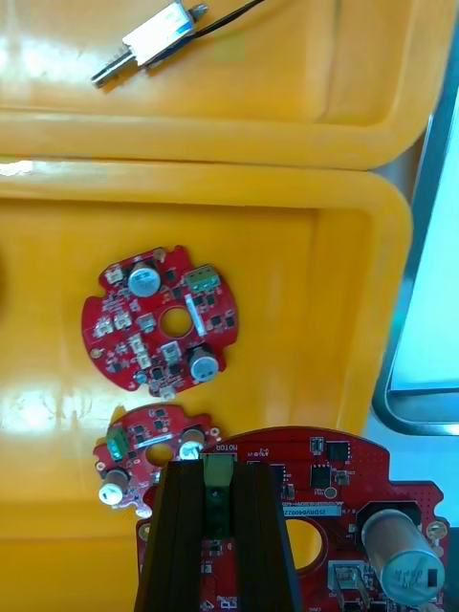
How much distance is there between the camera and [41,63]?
0.18m

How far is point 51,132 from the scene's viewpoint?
0.433ft

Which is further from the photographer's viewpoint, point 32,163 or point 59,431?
point 59,431

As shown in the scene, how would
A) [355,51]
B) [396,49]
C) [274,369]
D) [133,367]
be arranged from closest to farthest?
[396,49], [355,51], [133,367], [274,369]

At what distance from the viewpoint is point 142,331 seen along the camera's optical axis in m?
0.22

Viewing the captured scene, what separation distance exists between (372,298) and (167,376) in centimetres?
13.0

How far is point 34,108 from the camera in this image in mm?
184

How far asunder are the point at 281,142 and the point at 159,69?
0.09 meters

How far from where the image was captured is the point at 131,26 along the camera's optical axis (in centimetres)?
17.5

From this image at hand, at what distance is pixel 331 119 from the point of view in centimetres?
19.0

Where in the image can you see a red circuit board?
[326,497]

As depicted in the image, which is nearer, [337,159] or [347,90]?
[337,159]

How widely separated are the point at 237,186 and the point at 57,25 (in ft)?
0.40

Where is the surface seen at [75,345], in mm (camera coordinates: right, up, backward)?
(-90, -30, -232)

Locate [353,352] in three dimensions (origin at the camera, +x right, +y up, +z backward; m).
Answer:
(0.061, -0.026, -0.173)

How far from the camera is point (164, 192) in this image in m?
0.14

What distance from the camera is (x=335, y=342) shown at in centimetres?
19.1

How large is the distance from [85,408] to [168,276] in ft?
0.37
